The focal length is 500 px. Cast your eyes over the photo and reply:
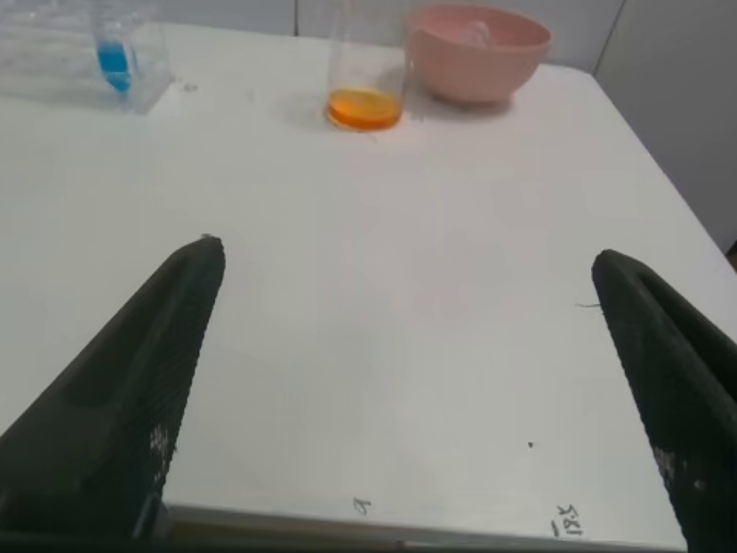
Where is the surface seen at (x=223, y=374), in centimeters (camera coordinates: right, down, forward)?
(-7.5, 5.1, 25.7)

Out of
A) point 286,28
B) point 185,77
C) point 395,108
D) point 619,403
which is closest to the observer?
point 619,403

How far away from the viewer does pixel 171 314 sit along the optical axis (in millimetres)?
91

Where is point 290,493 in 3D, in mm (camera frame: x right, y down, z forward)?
(-34, 94, 215)

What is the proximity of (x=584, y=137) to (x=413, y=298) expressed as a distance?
31.1 centimetres

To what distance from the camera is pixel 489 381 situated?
10.60 inches

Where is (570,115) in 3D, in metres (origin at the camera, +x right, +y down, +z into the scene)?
(0.218, -0.173, 0.539)

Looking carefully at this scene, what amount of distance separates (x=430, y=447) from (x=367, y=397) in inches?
1.58

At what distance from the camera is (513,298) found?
1.046 feet

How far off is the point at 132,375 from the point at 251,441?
0.165m

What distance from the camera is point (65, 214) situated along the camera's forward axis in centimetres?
34.2

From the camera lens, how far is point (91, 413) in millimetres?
72

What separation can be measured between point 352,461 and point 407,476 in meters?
0.026

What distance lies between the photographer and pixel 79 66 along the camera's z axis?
0.470 metres

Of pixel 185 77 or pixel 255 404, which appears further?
pixel 185 77

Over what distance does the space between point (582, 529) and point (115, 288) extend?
0.908 ft

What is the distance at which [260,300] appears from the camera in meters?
0.298

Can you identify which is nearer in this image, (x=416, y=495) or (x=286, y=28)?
(x=416, y=495)

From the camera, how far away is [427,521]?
0.211 metres

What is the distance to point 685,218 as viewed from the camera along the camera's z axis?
0.404 metres

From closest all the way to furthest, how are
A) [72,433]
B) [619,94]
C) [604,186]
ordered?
[72,433] < [604,186] < [619,94]

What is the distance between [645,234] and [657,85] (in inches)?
16.42

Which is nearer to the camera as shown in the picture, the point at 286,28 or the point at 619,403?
the point at 619,403
